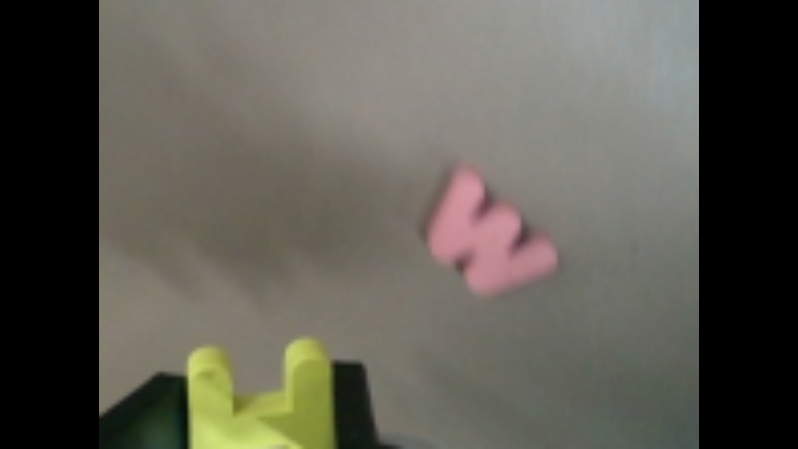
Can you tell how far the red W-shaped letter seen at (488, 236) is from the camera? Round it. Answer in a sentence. It's roughly 8 inches from the lens.
